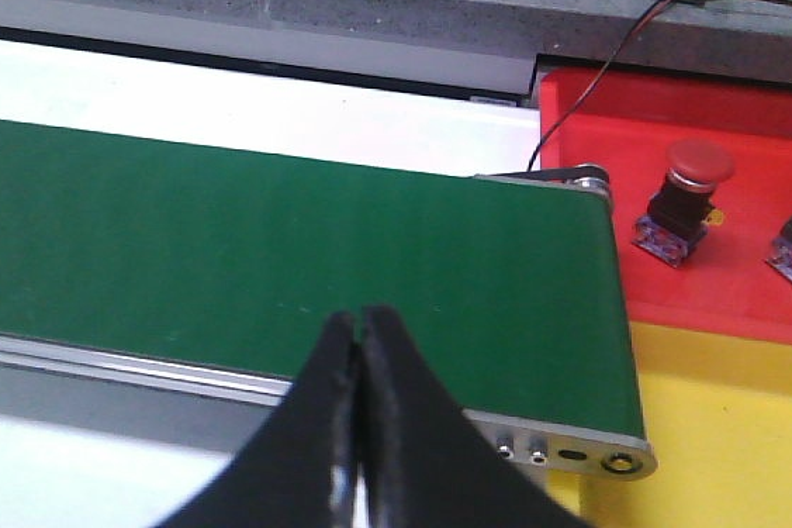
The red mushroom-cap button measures 4cm across.
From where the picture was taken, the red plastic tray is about 43cm away.
